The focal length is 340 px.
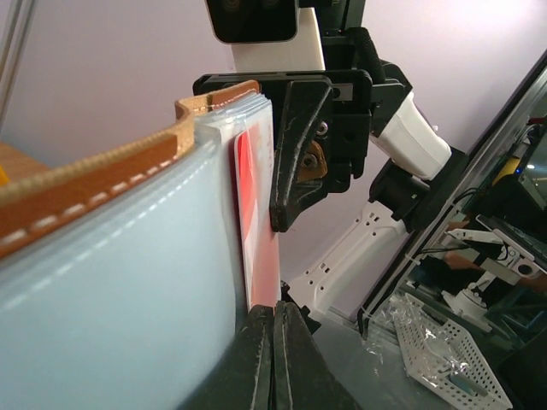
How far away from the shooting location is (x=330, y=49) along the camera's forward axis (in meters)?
0.25

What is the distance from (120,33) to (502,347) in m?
2.68

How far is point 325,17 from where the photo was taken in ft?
0.74

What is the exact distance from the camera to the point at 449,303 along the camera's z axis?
1292mm

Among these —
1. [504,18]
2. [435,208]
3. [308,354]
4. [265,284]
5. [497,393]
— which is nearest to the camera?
[308,354]

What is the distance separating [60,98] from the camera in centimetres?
75.5

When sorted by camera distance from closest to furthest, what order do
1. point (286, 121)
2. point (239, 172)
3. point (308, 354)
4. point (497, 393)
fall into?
point (308, 354), point (239, 172), point (286, 121), point (497, 393)

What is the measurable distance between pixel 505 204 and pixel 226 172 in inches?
28.41

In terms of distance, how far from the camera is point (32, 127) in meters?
0.78

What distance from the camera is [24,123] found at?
77.7 cm

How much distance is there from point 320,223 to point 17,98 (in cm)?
76.1

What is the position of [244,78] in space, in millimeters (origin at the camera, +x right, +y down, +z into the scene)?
(-14, -67, 180)

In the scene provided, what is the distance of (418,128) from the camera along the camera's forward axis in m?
0.37

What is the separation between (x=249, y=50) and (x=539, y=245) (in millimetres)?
704

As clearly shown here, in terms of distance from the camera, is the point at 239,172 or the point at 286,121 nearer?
the point at 239,172

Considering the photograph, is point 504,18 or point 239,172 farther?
point 504,18

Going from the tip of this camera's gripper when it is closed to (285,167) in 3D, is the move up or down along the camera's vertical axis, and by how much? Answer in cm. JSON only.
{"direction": "up", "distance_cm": 4.8}

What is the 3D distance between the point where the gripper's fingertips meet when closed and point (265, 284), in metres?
0.03

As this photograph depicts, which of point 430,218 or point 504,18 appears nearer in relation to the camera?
point 430,218

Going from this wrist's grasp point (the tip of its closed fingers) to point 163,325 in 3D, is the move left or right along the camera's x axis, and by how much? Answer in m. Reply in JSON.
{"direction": "left", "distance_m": 0.021}

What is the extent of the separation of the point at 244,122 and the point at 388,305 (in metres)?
0.85

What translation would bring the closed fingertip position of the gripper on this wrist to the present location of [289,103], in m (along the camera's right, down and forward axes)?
(0.008, -0.080, 0.060)

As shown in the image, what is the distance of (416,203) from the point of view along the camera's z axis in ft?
1.53

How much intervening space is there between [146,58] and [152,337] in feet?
2.55

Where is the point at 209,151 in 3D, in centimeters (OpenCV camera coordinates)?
(-1.4, -1.2, 7.8)

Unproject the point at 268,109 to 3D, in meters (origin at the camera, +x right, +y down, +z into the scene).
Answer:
(-0.001, -0.033, 0.118)

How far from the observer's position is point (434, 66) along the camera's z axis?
679 mm
